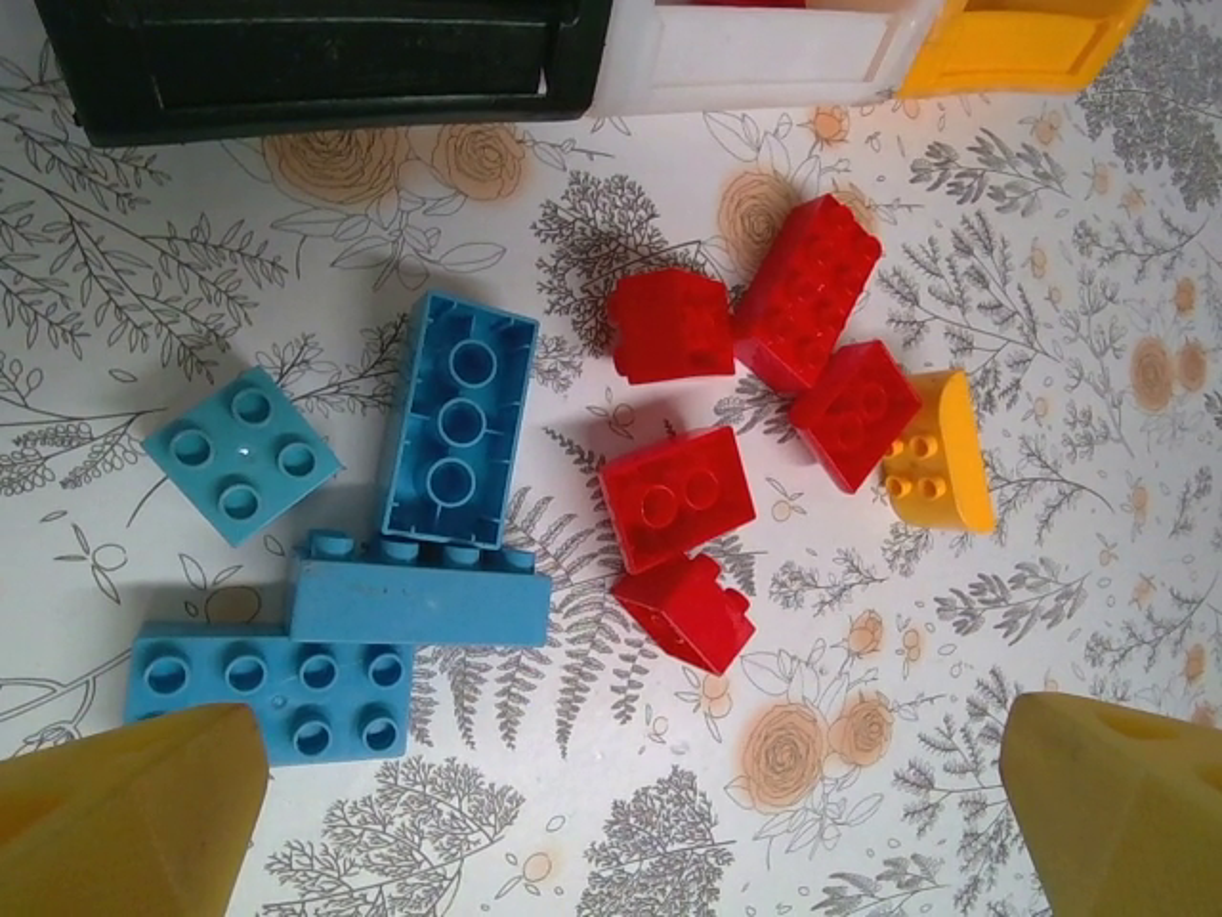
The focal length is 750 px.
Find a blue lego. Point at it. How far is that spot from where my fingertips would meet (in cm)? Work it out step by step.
Where the fingertips would meet: pixel (631, 732), depth ≈ 9.4 cm
Blue lego: pixel (243, 457), depth ≈ 17.5 cm
Forward = object depth − fingertip depth = 17.5 − 9.4 = 8.1 cm
Right of the fingertips ≈ -9.0 cm
Down from the fingertips ≈ -3.5 cm
Straight-line distance = √(forward² + right² + down²) = √(8.1² + (-9.0)² + (-3.5)²) = 12.6 cm
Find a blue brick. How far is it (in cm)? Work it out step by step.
Position in the image: (455, 421)
Opposite edges: (434, 539), (475, 304)
Size in the image = √((475 − 434)² + (539 − 304)²) = 239 px
True size ≈ 6.4 cm
Distance from the camera = focal length × true size / size in the image = 750 × 6.4 / 239 = 20.1 cm
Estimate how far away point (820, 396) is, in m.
0.259
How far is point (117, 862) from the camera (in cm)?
6.9
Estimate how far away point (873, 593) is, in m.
0.296
